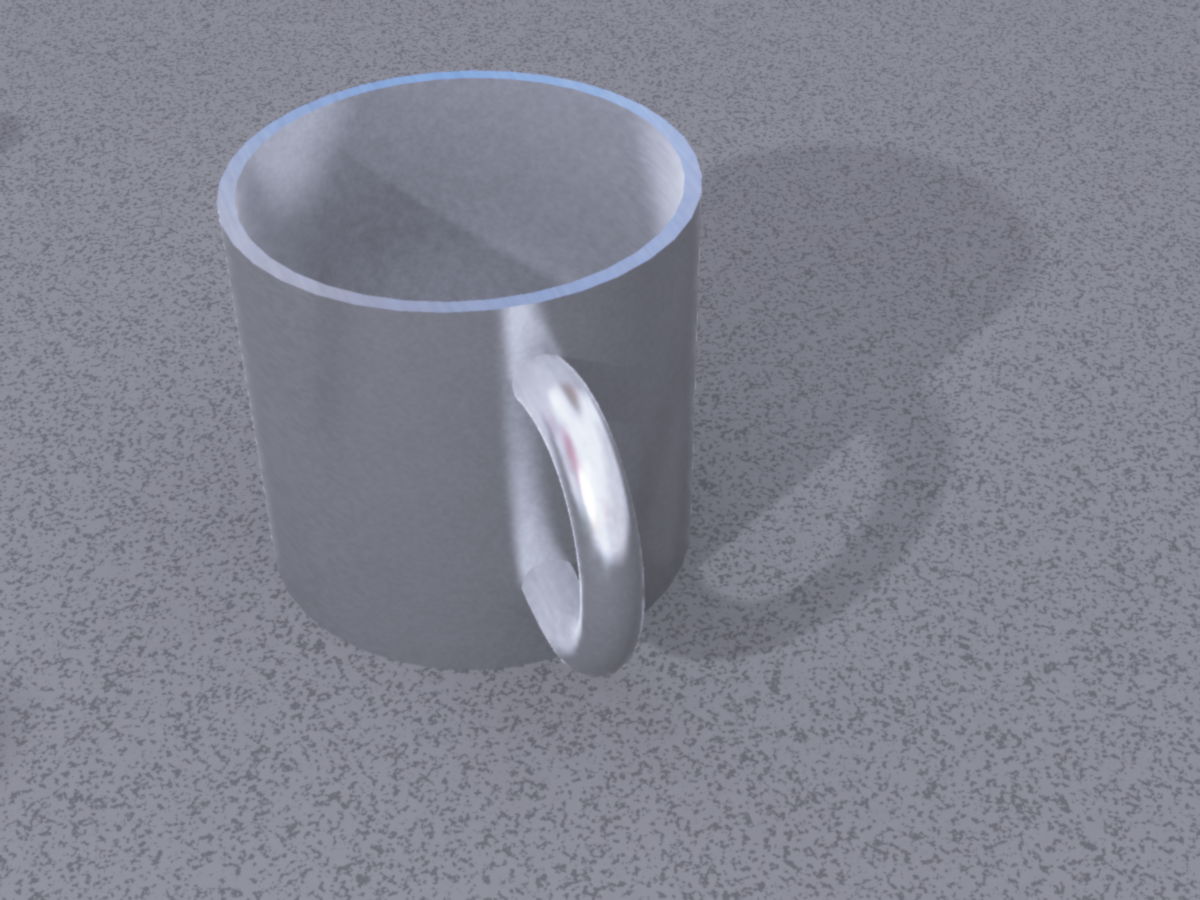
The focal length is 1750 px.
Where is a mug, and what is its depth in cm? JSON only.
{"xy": [452, 392], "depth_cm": 28.1}
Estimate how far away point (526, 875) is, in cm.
28.3
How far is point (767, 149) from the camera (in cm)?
47.3
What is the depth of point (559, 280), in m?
0.36
